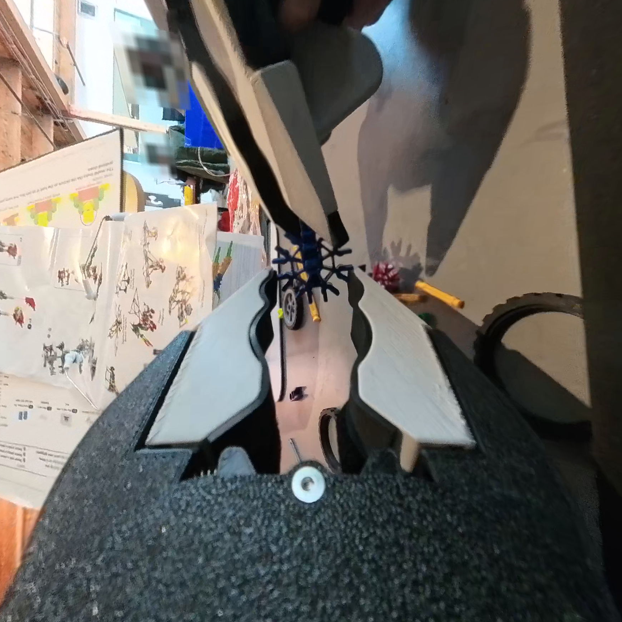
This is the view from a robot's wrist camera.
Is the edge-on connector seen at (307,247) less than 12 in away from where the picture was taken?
yes

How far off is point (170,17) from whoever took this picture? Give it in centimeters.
11.4 cm

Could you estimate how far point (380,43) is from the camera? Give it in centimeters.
16.6 cm

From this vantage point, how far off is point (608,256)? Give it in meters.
0.063 m

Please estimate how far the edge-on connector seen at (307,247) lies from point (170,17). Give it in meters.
0.108 m

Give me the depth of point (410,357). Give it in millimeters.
83 mm

